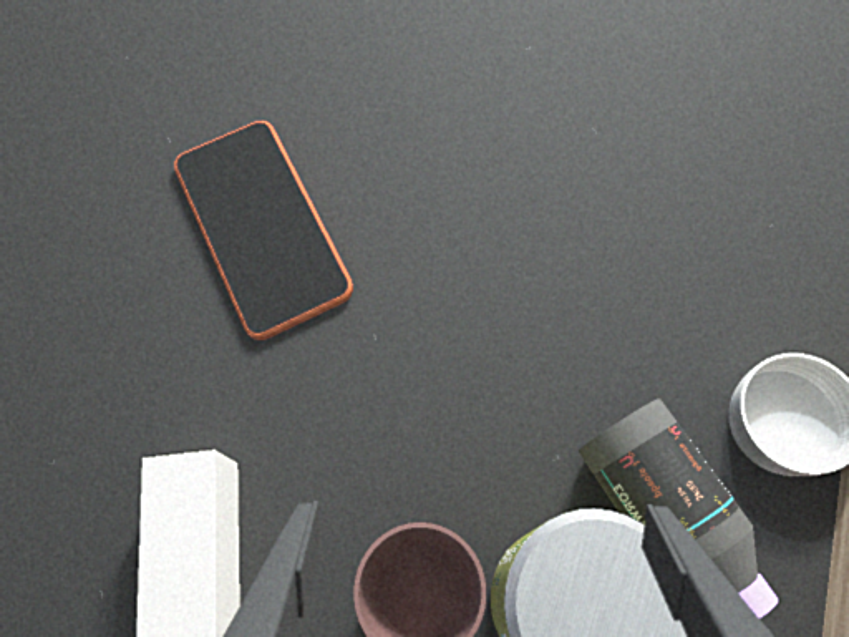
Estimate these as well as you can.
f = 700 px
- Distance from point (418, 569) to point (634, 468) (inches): 5.0 in
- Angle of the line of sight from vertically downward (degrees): 21°
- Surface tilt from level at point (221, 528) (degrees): 88°
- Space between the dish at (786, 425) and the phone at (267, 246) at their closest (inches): 9.1 in
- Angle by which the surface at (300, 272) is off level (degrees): 0°
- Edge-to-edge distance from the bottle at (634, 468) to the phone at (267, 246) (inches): 6.5 in
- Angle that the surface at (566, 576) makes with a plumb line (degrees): 90°
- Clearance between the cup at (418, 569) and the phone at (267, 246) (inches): 5.6 in
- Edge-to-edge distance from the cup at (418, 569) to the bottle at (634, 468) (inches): 3.1 in
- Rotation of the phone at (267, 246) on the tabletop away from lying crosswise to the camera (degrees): 63°
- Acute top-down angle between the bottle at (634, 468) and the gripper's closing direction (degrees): 59°
